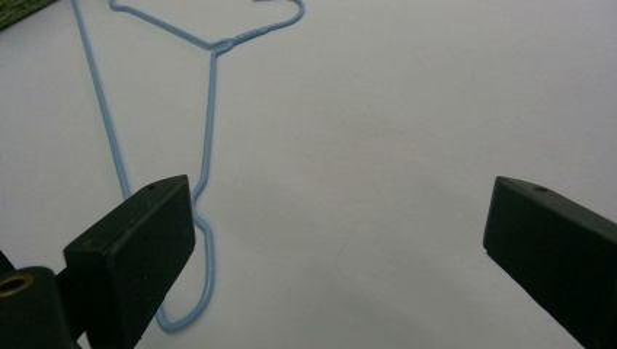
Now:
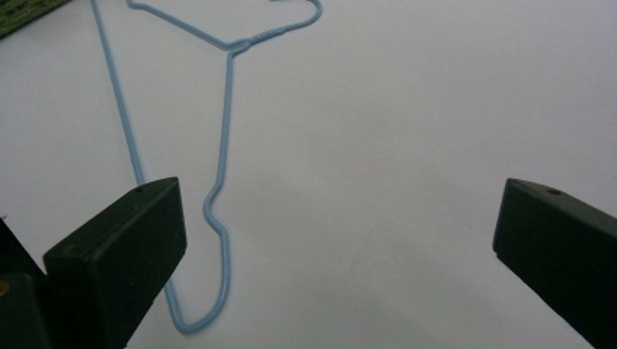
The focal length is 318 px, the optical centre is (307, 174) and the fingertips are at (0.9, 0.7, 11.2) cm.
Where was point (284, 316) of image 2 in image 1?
[270, 310]
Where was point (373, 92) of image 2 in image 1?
[356, 89]
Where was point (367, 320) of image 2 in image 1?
[353, 312]
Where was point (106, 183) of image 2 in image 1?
[89, 185]
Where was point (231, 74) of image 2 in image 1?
[215, 74]
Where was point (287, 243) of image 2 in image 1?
[272, 238]
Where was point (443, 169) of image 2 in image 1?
[428, 164]
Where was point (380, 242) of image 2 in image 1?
[365, 234]
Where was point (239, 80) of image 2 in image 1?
[223, 79]
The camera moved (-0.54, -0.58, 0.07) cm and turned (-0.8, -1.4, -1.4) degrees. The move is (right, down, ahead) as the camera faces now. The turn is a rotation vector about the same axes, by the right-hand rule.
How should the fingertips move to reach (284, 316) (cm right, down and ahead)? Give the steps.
Same point in image 1: (270, 310)
Lens distortion: small
Corrected for the turn = (270, 310) rotated by (0.8, 1.4, 1.4) degrees = (275, 304)
Parallax in y = 304 - 316 = -12 px
Pixels from centre = 304 - 174 = 130 px
Depth = (focal length * move down - pixels from centre * move ahead) / parallax = (318 * (-0.58) - 130 * 0.07) / (-12) = (-184.44 - 9.1) / (-12) = -193.54 / (-12) = 16.1 cm
Right of the camera = (x - centre x) * depth / focal length = (284 - 307) * 16.1 / 318 = -1.2 cm
Down from the camera = (y - centre y) * depth / focal length = (316 - 174) * 16.1 / 318 = 7.2 cm
Offset = (right, down, depth) - fingertips = (-1.2, 7.2, 16.1) - (0.9, 0.7, 11.2) = (-2.1, 6.5, 4.9) cm
If I closed now, would that point be between the fingertips? no
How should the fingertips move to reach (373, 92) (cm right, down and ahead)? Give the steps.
Same point in image 1: (356, 89)
Lens distortion: small
Corrected for the turn = (356, 89) rotated by (0.8, 1.4, 1.4) degrees = (366, 85)
Parallax in x = 366 - 373 = -7 px, too small to triangulate
Estimated depth ≈ 23.9 cm
Right of the camera = (x - centre x) * depth / focal length = (373 - 307) * 23.9 / 318 = 5.0 cm
Down from the camera = (y - centre y) * depth / focal length = (92 - 174) * 23.9 / 318 = -6.2 cm
Offset = (right, down, depth) - fingertips = (5.0, -6.2, 23.9) - (0.9, 0.7, 11.2) = (4.1, -6.9, 12.7) cm
If I closed now, would that point be between the fingertips? no
